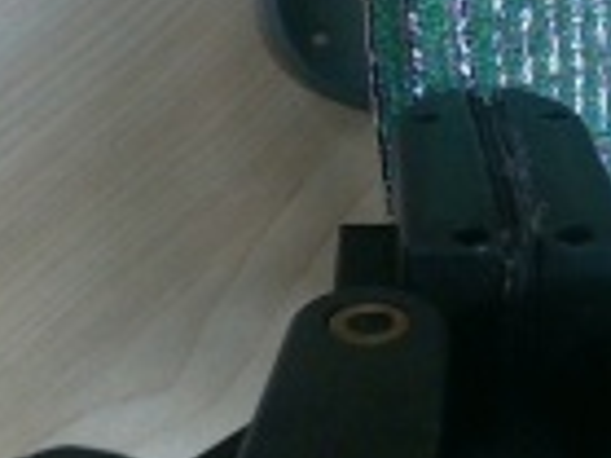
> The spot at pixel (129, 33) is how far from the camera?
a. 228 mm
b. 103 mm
a
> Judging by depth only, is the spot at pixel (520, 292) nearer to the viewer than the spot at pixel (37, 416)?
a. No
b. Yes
b
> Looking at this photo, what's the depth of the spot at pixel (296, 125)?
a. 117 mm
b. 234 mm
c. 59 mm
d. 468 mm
b
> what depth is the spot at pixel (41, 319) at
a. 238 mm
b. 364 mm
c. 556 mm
a
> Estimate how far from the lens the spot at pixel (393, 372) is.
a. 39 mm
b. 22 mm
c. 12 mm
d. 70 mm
d
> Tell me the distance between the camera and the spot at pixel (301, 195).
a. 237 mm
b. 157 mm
a
